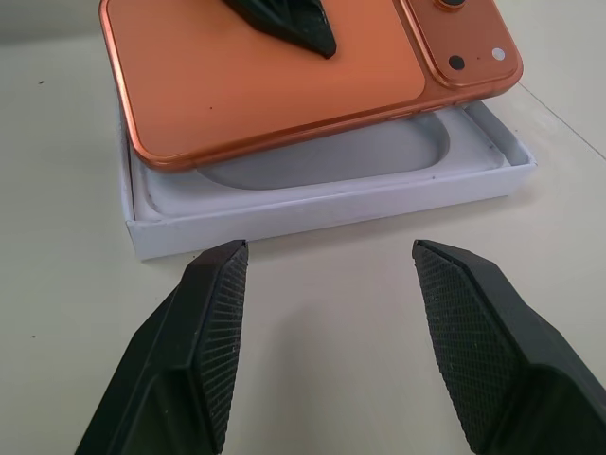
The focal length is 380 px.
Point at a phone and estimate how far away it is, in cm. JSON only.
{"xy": [182, 104], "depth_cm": 13.1}
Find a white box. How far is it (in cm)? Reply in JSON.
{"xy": [455, 155], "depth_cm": 18.9}
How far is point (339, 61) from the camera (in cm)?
14.7
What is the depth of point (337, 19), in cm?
15.2
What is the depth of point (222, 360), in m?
0.070
